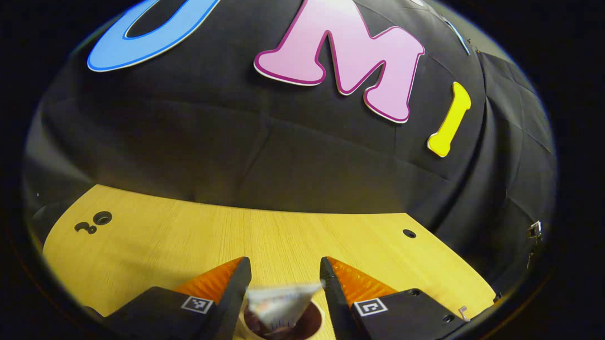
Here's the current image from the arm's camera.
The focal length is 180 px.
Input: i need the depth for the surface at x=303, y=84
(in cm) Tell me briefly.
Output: About 27.0 cm.
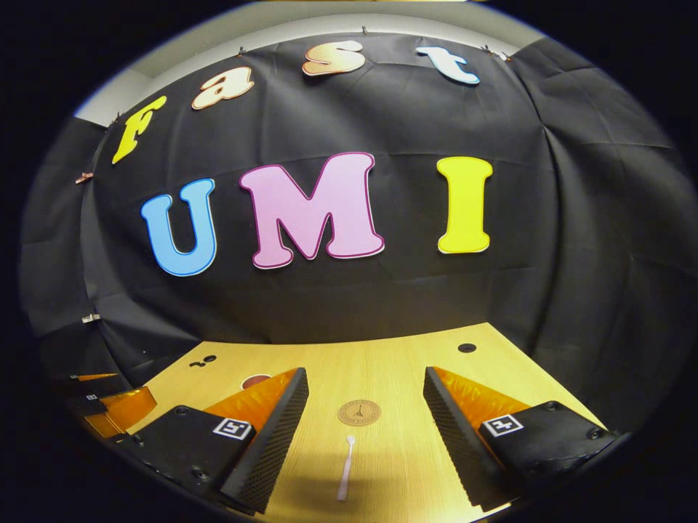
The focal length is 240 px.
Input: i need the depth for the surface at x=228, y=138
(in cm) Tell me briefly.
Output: About 50.3 cm.
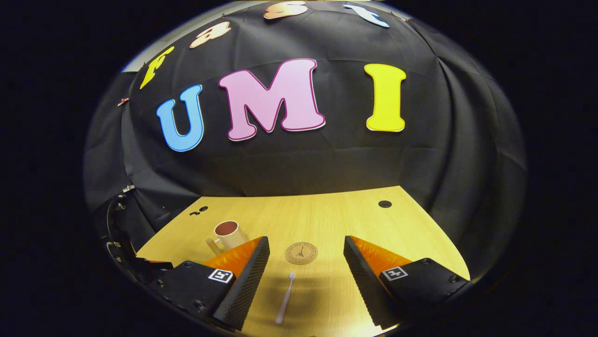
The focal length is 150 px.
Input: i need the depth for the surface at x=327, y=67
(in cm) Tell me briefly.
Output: About 37.9 cm.
